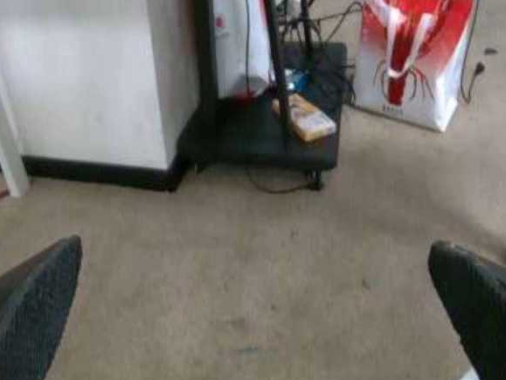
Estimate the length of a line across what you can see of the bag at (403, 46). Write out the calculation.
True span ≈ 27.5 cm
Opposite edges: (360, 39), (464, 57)
Apparent span = √((464 - 360)² + (57 - 39)²) = 106 px
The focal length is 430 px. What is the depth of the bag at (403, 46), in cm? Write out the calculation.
Depth = focal length × true span / apparent span = 430 × 27.5 / 106 = 111.6 cm
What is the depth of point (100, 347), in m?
0.775
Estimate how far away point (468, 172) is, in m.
1.051
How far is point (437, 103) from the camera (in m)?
1.157
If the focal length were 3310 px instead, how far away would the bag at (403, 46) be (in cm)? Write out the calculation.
Depth = focal length × true span / apparent span = 3310 × 27.5 / 106 = 858.7 cm
